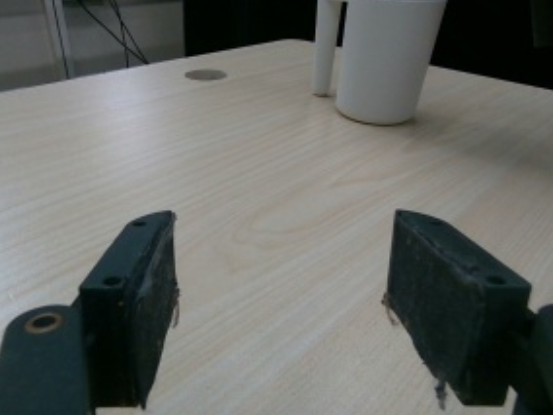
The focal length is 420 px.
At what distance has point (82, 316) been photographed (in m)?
0.07

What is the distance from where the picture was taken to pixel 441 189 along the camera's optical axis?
275 mm

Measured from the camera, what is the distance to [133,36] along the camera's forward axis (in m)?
1.64

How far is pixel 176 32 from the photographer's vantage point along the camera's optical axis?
5.819 feet

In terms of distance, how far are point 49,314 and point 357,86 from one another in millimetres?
324

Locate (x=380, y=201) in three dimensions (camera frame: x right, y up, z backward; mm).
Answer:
(62, 3, -258)

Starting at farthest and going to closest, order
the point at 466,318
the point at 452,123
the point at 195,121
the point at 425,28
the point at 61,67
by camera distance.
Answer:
the point at 61,67
the point at 452,123
the point at 195,121
the point at 425,28
the point at 466,318

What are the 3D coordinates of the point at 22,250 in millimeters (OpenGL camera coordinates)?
(-123, -21, -196)

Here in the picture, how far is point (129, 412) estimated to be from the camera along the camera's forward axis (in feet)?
0.44

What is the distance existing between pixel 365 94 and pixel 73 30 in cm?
148.3

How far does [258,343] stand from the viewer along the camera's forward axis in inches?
6.33

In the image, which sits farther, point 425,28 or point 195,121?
point 195,121

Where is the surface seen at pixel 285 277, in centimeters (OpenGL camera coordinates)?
(0.4, -3.2, -19.4)

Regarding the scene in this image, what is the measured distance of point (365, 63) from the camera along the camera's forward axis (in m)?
0.34

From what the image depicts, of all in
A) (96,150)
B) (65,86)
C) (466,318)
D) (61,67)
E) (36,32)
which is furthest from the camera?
(61,67)

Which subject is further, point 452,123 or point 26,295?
point 452,123

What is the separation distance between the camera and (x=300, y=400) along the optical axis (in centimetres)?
14.2

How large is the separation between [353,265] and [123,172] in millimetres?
158

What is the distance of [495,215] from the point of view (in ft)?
0.83

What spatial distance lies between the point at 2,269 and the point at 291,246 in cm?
13.6

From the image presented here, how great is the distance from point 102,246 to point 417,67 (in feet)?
0.89

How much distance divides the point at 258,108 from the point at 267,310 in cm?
25.1

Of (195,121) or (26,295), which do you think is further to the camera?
(195,121)
